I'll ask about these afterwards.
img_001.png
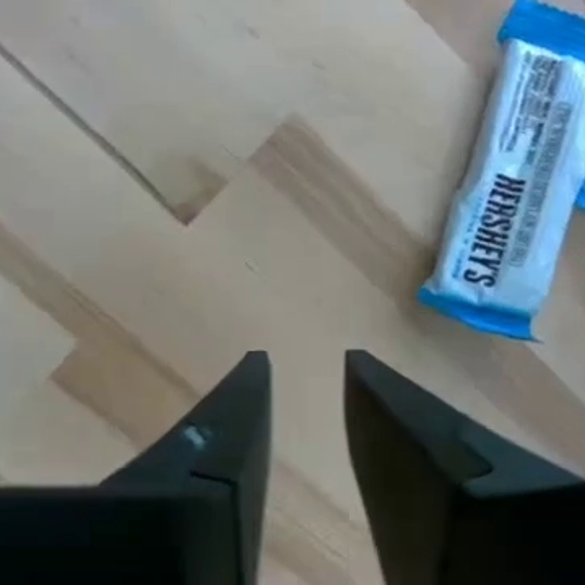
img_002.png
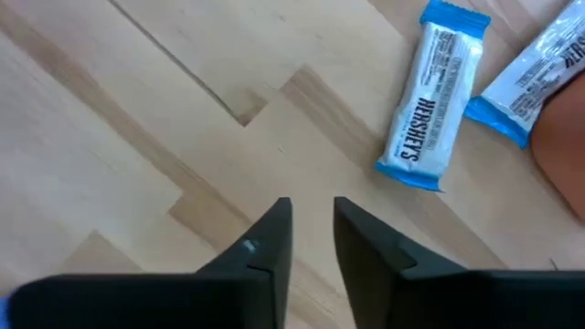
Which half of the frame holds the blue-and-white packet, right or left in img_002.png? right
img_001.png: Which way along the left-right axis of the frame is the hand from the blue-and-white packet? left
